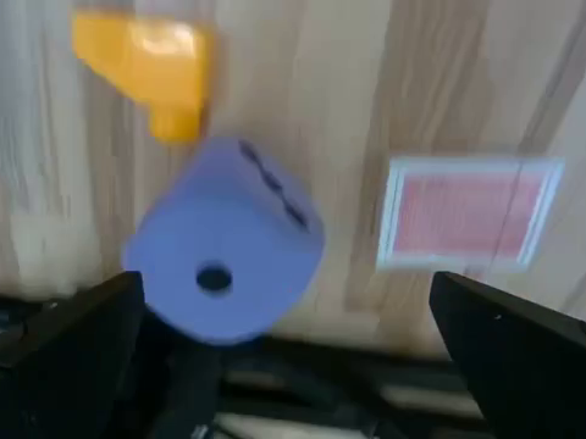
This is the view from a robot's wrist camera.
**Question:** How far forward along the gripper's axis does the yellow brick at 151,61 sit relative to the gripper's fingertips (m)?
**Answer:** 0.104 m

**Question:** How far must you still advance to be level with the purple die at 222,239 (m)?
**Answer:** 0.061 m

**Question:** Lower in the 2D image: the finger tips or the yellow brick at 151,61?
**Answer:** the finger tips

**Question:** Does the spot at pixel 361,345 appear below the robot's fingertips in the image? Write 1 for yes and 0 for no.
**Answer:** 1

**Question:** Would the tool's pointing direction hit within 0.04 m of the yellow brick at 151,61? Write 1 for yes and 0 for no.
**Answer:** 0

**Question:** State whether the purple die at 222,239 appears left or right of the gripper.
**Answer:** left

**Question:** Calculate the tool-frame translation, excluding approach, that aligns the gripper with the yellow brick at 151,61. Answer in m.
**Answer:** 0.059 m to the left / 0.064 m up

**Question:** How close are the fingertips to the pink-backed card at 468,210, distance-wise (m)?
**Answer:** 0.164 m

